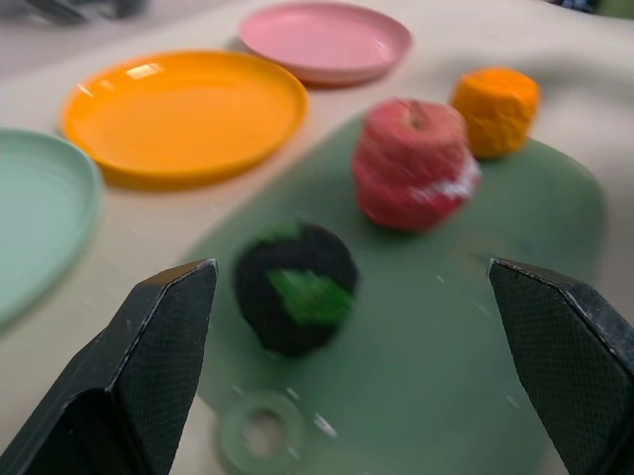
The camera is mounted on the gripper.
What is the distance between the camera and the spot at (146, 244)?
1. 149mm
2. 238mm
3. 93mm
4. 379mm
2
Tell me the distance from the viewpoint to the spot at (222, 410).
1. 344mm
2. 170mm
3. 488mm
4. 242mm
2
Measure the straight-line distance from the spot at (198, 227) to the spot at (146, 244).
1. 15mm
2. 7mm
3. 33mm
3
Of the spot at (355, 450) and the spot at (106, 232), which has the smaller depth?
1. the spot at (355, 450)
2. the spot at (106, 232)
1
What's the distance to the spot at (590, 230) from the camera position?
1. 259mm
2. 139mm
1
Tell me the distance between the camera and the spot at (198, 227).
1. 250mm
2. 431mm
1
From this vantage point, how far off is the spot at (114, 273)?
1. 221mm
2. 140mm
1
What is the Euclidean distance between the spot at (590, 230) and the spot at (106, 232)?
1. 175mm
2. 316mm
2
